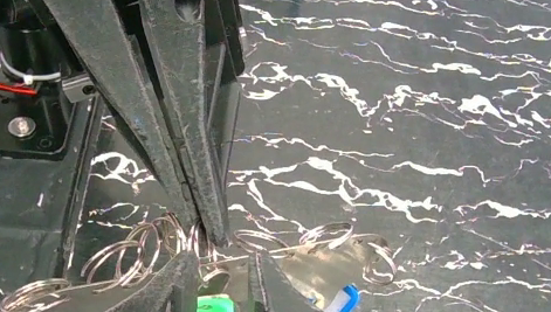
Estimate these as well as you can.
- What margin of depth does pixel [510, 132] have over pixel [537, 296]? (Unit: metres) Tell me briefly.
- 0.113m more distance.
- Pixel [421, 85] nearer to the lens than pixel [284, 136]?
- Nope
- How much farther off is pixel [545, 60] than pixel [246, 83]? (Unit: metres) Tell me briefly.
- Just about 0.114m.
- At what distance from the camera does pixel [280, 80] appear? (Unit: metres) Tell me briefly.
- Depth: 0.489m.
